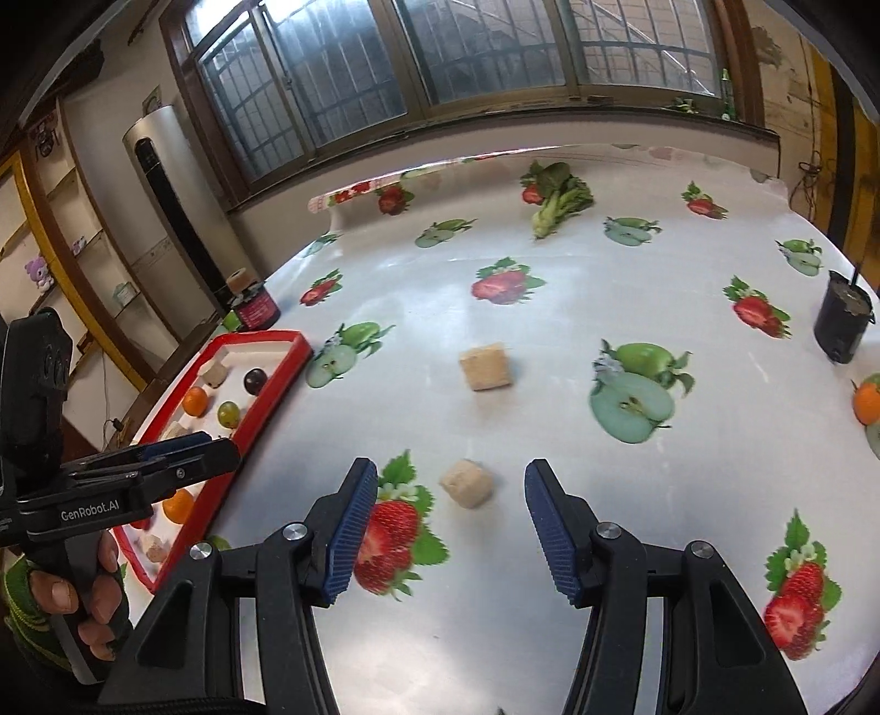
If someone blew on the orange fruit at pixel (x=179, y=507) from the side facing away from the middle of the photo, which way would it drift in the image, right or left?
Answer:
right
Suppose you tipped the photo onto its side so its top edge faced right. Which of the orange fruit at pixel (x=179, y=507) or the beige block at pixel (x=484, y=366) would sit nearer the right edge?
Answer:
the beige block
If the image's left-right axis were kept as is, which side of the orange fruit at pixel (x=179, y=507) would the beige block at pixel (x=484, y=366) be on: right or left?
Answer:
right
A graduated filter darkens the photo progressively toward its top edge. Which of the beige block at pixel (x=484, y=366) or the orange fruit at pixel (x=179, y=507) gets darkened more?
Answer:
the beige block
